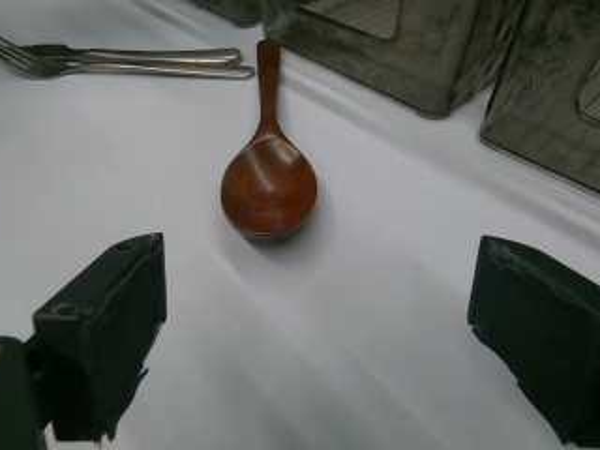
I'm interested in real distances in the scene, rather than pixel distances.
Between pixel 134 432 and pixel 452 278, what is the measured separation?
0.395 ft

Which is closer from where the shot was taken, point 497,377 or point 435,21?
point 497,377

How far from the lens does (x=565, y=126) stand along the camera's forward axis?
0.580ft

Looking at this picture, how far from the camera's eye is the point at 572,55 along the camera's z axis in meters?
0.161

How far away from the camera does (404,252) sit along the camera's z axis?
0.164 m

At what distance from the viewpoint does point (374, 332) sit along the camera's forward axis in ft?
0.464

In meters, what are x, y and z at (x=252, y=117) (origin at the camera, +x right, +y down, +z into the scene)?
(-0.027, -0.060, 0.227)

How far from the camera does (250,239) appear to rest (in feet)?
0.557

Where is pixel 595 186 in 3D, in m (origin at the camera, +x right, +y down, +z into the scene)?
(0.126, -0.017, 0.181)

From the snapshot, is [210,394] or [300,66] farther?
[300,66]

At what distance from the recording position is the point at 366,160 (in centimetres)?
20.2

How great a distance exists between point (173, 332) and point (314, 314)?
0.050 meters

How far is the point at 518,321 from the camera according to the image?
0.082 metres

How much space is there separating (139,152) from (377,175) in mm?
122

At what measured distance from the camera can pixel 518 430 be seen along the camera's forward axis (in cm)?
12.0

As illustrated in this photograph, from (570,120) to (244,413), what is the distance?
0.171 meters

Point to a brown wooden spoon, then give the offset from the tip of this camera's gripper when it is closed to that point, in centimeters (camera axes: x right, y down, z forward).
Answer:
(269, 182), offset (-1.6, -2.5, 6.2)

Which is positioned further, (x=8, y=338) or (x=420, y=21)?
(x=420, y=21)
